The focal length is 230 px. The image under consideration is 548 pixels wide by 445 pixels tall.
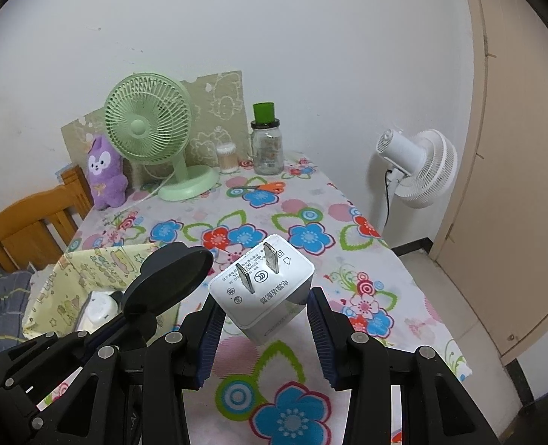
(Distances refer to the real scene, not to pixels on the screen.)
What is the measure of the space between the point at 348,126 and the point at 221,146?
0.425 m

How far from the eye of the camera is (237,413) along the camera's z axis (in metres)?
0.180

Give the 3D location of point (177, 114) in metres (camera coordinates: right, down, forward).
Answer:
(-0.185, -0.213, 0.391)

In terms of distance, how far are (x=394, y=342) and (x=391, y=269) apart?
4.86 inches

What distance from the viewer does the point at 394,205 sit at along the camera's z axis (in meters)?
1.006

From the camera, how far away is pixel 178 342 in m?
0.069

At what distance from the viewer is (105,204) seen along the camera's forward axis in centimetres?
54.5

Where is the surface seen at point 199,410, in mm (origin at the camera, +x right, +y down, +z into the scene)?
(-80, 203, 181)

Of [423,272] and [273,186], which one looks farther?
[423,272]

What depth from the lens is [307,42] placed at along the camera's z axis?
523 mm

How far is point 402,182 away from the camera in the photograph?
27.16 inches

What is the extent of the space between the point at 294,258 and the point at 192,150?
64.9 cm

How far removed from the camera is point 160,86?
0.350m

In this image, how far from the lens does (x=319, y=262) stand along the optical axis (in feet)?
1.148

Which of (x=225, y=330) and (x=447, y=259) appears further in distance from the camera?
(x=447, y=259)

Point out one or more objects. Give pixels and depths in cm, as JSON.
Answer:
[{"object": "flowered tablecloth", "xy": [299, 418], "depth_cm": 17.4}, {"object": "disc", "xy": [170, 278], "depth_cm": 12.7}, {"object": "white plug adapter", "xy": [265, 297], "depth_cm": 8.4}]

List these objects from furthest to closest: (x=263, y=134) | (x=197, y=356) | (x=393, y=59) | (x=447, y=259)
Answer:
(x=447, y=259) > (x=393, y=59) > (x=263, y=134) > (x=197, y=356)

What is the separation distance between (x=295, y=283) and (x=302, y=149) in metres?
0.699
